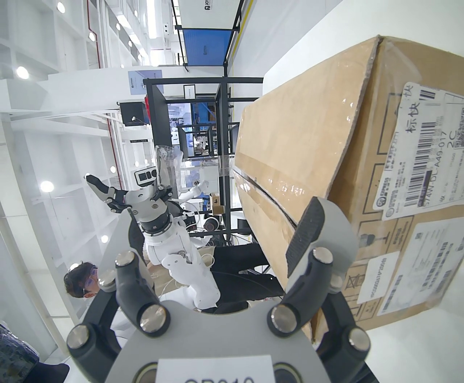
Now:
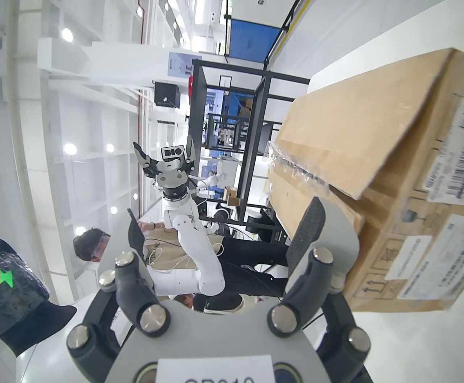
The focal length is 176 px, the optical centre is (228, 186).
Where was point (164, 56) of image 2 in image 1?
[123, 76]
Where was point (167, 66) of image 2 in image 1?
[129, 85]
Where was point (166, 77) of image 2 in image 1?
[130, 96]
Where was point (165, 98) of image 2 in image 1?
[133, 117]
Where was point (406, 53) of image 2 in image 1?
[348, 38]
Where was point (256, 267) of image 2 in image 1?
[256, 269]
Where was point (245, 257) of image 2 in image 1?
[239, 263]
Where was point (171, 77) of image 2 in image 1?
[135, 95]
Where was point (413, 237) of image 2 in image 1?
[377, 258]
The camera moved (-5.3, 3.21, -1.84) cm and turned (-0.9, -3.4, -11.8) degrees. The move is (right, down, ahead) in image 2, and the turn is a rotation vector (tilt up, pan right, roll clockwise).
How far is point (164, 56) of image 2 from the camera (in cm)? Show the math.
Match in image 1: (123, 76)
Lens distortion: too large to triangulate
Estimated depth ≈ 327.2 cm
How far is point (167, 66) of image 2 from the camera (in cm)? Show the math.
Match in image 1: (129, 85)
Lens distortion: too large to triangulate
Estimated depth ≈ 332.2 cm
